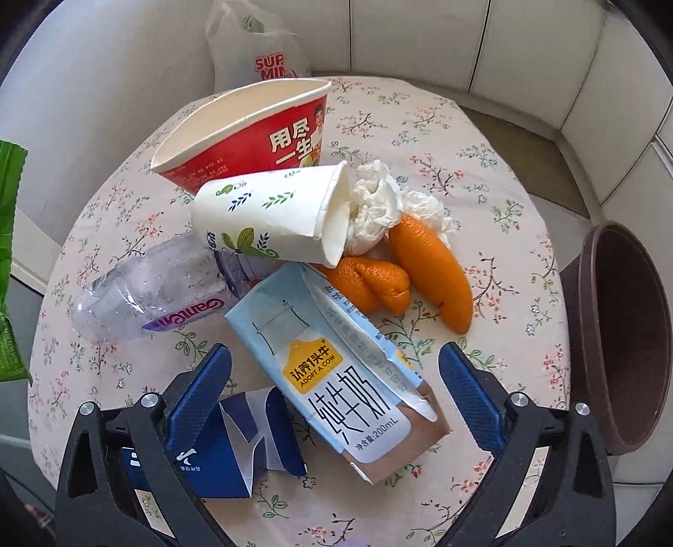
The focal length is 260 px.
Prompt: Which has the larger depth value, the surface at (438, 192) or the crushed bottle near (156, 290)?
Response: Comparing the crushed bottle near (156, 290) and the surface at (438, 192), the more distant object is the surface at (438, 192).

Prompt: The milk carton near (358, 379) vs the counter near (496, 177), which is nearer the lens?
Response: Of the counter near (496, 177) and the milk carton near (358, 379), the one nearer the lens is the milk carton.

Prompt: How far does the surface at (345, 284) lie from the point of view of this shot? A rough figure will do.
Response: Along the camera's viewing axis, the surface at (345, 284) is 0.16 m out.

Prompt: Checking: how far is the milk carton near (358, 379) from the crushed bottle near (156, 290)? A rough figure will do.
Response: A string stretched from the milk carton near (358, 379) to the crushed bottle near (156, 290) would measure 0.13 m.

